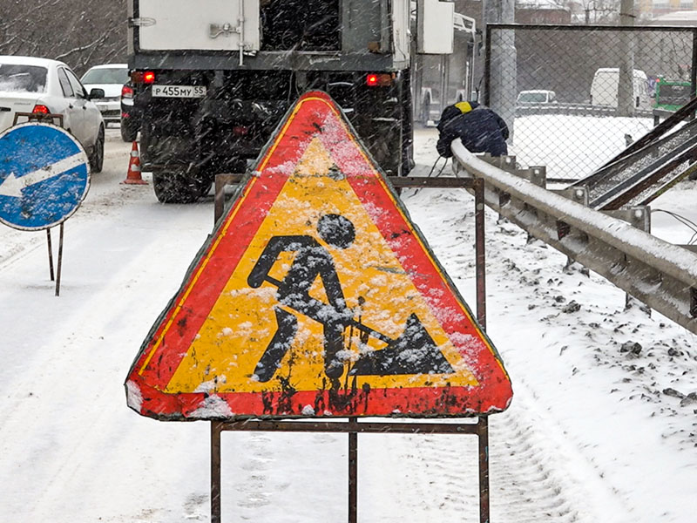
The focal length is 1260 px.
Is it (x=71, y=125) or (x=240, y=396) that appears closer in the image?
(x=240, y=396)

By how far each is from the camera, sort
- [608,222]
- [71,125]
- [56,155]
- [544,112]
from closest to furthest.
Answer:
[608,222] → [56,155] → [71,125] → [544,112]

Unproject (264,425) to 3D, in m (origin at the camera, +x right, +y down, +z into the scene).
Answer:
(-0.23, 0.46, 3.51)

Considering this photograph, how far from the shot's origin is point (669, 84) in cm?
2552

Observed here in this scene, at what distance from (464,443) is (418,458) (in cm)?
30

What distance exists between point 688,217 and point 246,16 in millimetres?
5227

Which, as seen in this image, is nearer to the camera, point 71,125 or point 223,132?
point 223,132

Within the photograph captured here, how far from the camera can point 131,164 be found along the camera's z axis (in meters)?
17.3

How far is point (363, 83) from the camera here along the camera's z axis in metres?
13.4

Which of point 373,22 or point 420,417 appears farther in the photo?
point 373,22

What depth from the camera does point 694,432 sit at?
4.76 metres

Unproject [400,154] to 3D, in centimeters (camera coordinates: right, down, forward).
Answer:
(56, -115, 1355)

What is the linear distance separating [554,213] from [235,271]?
3495mm

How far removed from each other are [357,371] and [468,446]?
196cm

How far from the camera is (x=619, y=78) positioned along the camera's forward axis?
2434 cm

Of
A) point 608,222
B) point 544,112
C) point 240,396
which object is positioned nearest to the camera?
point 240,396

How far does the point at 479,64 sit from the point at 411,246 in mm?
31195

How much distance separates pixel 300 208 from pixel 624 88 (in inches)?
1015

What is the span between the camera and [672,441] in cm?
470

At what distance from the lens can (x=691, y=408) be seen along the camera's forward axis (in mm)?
5129

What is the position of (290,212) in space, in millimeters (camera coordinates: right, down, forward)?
(-158, -134, 3436)

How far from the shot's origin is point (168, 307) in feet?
11.1

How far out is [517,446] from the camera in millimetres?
5207
